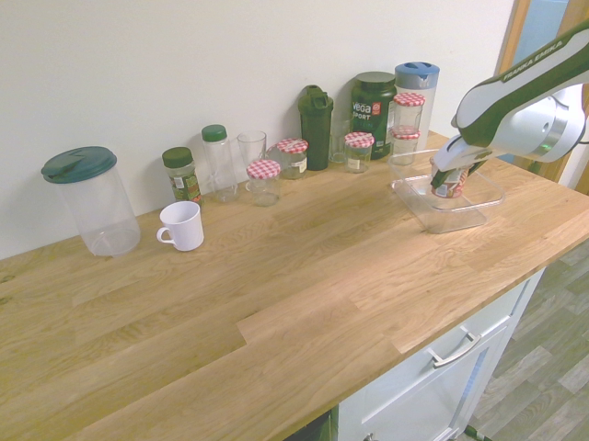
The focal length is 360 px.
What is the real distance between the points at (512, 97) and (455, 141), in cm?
18.8
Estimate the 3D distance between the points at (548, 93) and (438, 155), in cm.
26.7
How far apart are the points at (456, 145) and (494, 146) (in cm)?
12.1
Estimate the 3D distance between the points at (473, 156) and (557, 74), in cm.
30.7
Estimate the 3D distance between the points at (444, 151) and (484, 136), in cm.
15.7
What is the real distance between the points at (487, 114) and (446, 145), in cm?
17.5
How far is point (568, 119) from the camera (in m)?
0.52
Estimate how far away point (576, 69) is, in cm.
40.1
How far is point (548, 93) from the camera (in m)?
0.44
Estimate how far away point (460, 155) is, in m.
0.69
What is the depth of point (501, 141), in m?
0.54
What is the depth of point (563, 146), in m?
0.53
